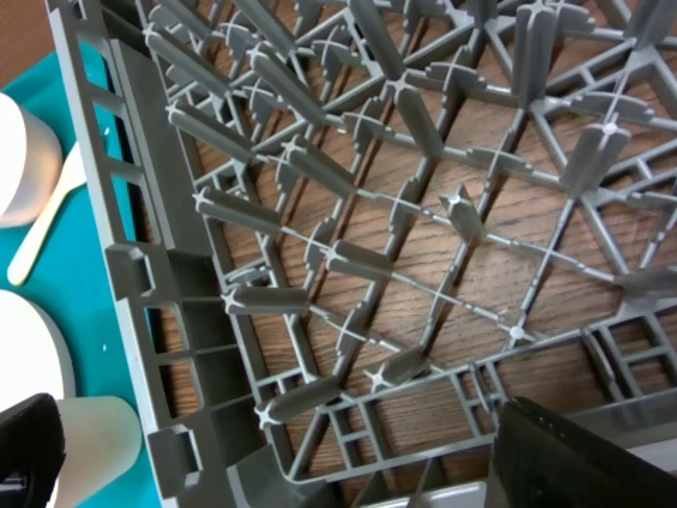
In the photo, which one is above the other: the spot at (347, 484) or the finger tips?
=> the finger tips
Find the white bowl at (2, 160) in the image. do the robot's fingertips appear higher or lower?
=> lower
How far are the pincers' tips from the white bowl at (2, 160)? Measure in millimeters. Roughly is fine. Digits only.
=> 377
